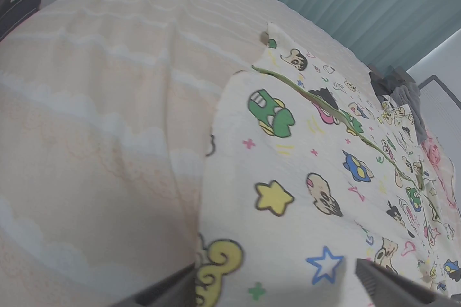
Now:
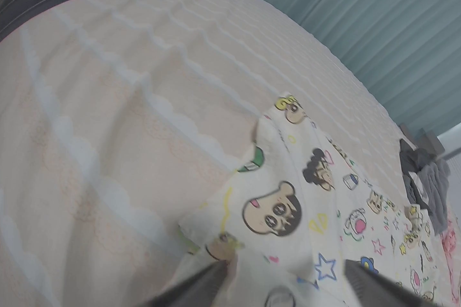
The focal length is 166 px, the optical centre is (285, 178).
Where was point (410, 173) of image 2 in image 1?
[384, 95]
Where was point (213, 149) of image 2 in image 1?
[239, 58]
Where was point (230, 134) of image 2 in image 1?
[245, 52]
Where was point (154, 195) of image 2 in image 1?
[213, 75]
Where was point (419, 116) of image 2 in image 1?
[385, 54]
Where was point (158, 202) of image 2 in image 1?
[217, 78]
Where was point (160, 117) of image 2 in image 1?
[196, 42]
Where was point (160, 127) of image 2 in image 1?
[199, 47]
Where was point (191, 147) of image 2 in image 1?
[224, 56]
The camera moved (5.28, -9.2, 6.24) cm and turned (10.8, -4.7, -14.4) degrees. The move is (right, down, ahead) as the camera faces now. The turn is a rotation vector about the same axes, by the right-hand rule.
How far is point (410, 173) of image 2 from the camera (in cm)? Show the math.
Same point in image 1: (384, 95)
Lens distortion: too large to triangulate
Depth ~ 51.7 cm
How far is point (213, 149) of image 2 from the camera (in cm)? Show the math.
Same point in image 1: (239, 58)
Lens distortion: too large to triangulate
Depth ~ 13.2 cm
